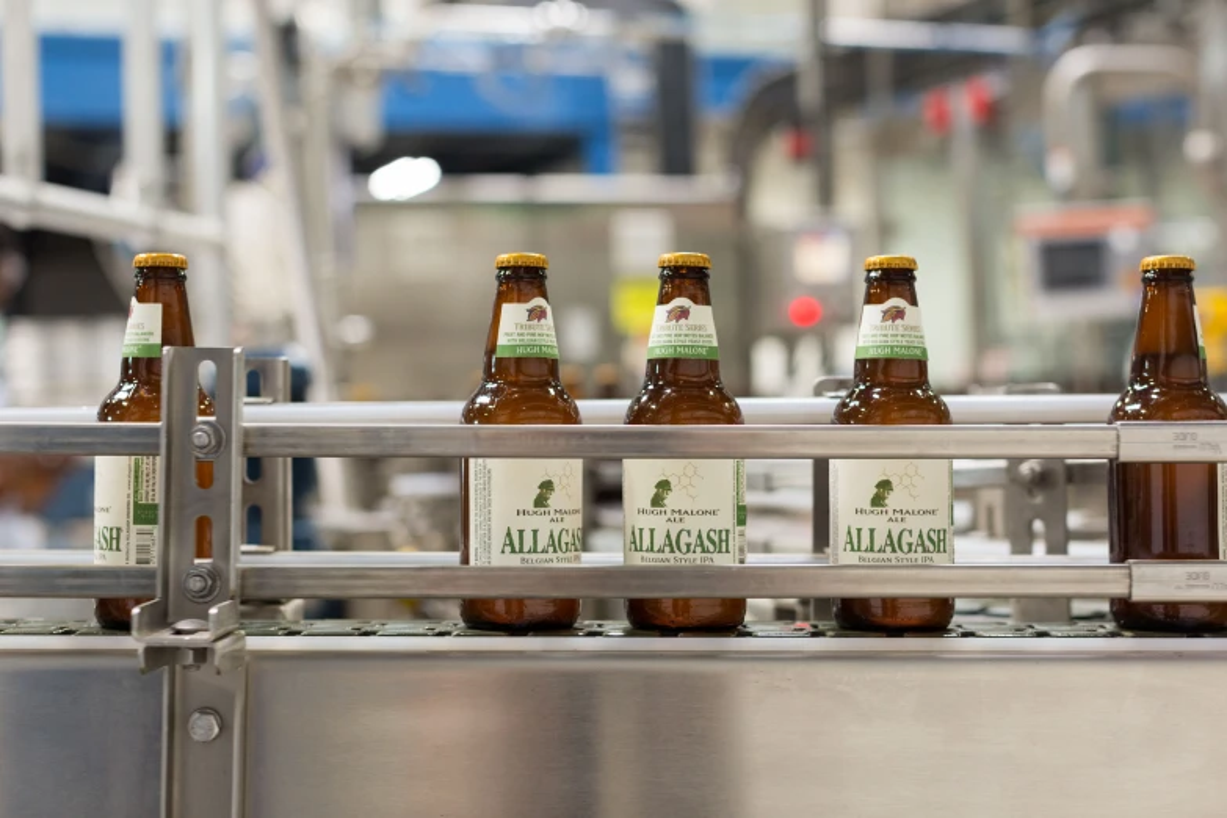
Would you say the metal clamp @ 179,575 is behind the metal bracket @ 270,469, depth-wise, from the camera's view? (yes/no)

No.

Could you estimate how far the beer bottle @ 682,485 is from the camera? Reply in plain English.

Estimated at 108.0 cm.

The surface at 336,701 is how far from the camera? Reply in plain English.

That's 104.8 cm.

